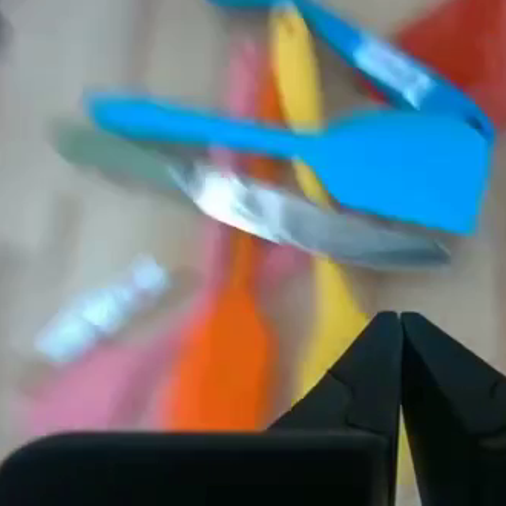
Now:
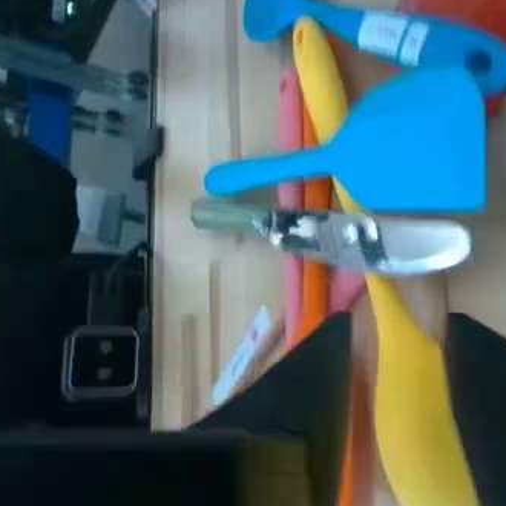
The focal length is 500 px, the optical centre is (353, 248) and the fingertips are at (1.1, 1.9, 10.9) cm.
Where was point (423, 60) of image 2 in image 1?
[426, 105]
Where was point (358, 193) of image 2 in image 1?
[335, 187]
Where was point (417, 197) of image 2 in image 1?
[408, 209]
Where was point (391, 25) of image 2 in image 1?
[397, 63]
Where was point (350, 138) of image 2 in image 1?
[343, 139]
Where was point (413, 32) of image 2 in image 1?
[420, 81]
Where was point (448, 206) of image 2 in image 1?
[437, 224]
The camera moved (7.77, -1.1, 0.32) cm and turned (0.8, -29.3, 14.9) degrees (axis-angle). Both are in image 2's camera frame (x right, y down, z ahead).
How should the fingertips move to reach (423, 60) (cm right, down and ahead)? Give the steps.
Match in image 1: (426, 105)
Lens distortion: small
Corrected for the turn = (426, 105) rotated by (-0.8, 29.3, -14.9) degrees = (680, 27)
Disparity in x = 680 − 423 = 257 px
Pixels from centre = 680 − 353 = 327 px
Depth = (focal length × move right − pixels from centre × move ahead) ÷ disparity = (500 × 7.77 − 327 × 0.32) ÷ 257 = (3885 − 104.64) ÷ 257 = 3780.36 ÷ 257 = 14.7 cm
Right of the camera = (x − centre x) × depth ÷ focal length = (423 − 353) × 14.7 ÷ 500 = 2.1 cm
Down from the camera = (y − centre y) × depth ÷ focal length = (60 − 248) × 14.7 ÷ 500 = -5.5 cm
Offset = (right, down, depth) − fingertips = (2.1, -5.5, 14.7) − (1.1, 1.9, 10.9) = (1.0, -7.4, 3.8) cm
If I closed now, would that point be between the fingertips? no
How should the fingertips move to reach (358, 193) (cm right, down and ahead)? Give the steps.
Match in image 1: (335, 187)
Lens distortion: small
Corrected for the turn = (335, 187) rotated by (-0.8, 29.3, -14.9) degrees = (590, 159)
Disparity in x = 590 − 358 = 232 px
Pixels from centre = 590 − 353 = 237 px
Depth = (focal length × move right − pixels from centre × move ahead) ÷ disparity = (500 × 7.77 − 237 × 0.32) ÷ 232 = (3885 − 75.84) ÷ 232 = 3809.16 ÷ 232 = 16.4 cm
Right of the camera = (x − centre x) × depth ÷ focal length = (358 − 353) × 16.4 ÷ 500 = 0.2 cm
Down from the camera = (y − centre y) × depth ÷ focal length = (193 − 248) × 16.4 ÷ 500 = -1.8 cm
Offset = (right, down, depth) − fingertips = (0.2, -1.8, 16.4) − (1.1, 1.9, 10.9) = (-0.9, -3.7, 5.5) cm
If I closed now, would that point be between the fingertips? no
